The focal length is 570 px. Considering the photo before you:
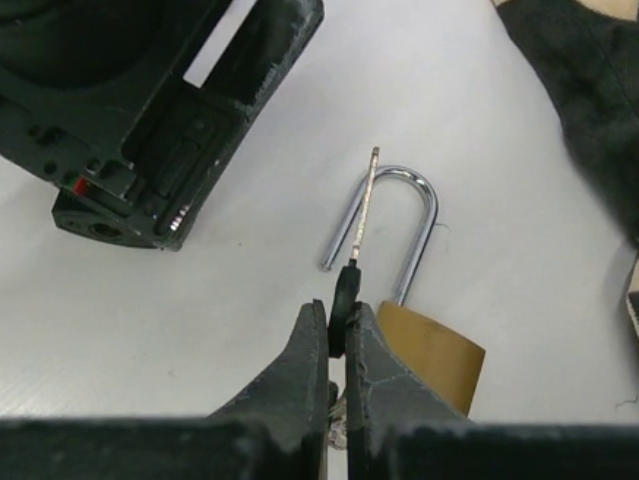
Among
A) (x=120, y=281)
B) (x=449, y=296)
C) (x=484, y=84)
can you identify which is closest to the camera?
(x=120, y=281)

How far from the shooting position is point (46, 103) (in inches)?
6.59

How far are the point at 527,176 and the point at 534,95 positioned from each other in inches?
2.57

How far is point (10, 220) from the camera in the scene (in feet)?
0.859

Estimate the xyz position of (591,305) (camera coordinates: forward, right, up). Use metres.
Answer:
(0.312, 0.153, -0.037)

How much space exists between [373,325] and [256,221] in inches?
6.77

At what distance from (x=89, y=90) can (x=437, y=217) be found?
200 millimetres

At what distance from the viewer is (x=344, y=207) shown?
303 mm

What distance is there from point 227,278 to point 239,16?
0.163m

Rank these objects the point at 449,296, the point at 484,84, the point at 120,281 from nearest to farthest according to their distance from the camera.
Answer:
the point at 120,281, the point at 449,296, the point at 484,84

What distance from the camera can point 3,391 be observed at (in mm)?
233

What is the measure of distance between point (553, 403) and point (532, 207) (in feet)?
0.372

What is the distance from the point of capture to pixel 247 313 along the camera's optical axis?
0.268 meters

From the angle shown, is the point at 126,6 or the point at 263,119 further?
the point at 263,119

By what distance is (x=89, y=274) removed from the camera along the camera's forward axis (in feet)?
0.852

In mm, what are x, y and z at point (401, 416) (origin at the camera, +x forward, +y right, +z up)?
(77, 11, -24)

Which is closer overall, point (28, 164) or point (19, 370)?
point (28, 164)

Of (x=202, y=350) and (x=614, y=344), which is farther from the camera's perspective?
(x=614, y=344)

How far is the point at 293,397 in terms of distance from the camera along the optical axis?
0.282ft

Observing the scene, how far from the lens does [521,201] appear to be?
331 mm

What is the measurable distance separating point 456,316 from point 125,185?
18.4 centimetres

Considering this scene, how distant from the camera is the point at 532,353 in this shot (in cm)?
29.2

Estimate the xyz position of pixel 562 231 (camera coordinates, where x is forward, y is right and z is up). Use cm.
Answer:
(32.9, 14.3, 0.5)
